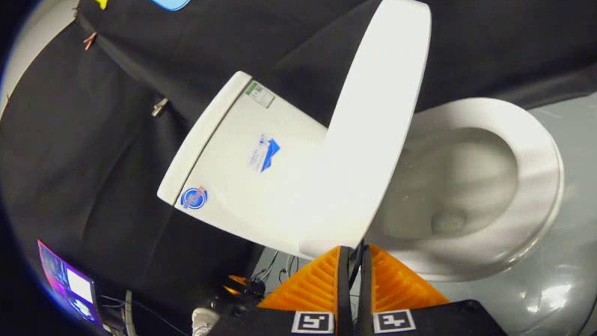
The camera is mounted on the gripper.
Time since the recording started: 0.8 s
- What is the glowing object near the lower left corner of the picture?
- A lit screen
- Judging by depth only, is the surface at x=494, y=291 nearer to the viewer than the surface at x=156, y=57? Answer yes or no.
- yes
- Are the camera and the white tank at pixel x=243, y=168 more than 80 centimeters apart? Answer yes or no.
- no
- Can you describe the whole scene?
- A white toilet with its lid raised stands on a shiny grey floor in front of black fabric, and appears tilted in the view. Stickers are visible on its tank. Orange gripper fingers with black and white square markers reach in from the bottom edge, and a lit screen and some cables are at the lower left.
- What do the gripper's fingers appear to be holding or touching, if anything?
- Possibly the edge of the raised toilet lid
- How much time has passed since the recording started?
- 0.8 seconds
